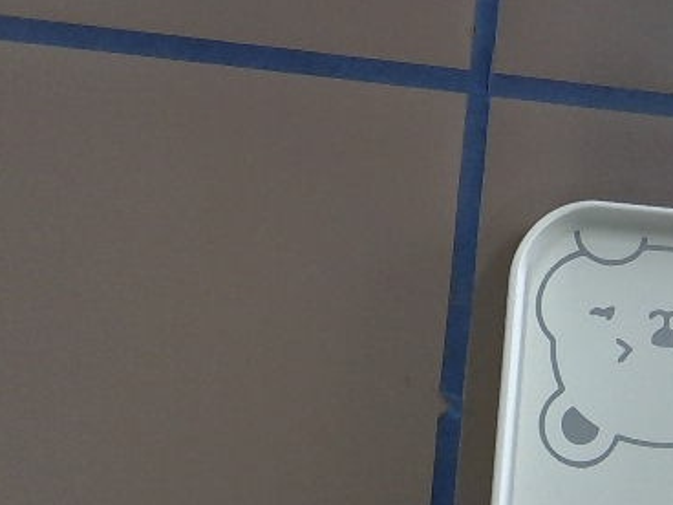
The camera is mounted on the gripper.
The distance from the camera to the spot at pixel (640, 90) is 369 mm.
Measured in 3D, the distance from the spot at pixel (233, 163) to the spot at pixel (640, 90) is 177 mm.
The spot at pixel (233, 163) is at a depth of 355 mm.
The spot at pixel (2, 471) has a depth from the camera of 339 mm.
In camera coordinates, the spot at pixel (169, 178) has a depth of 352 mm.
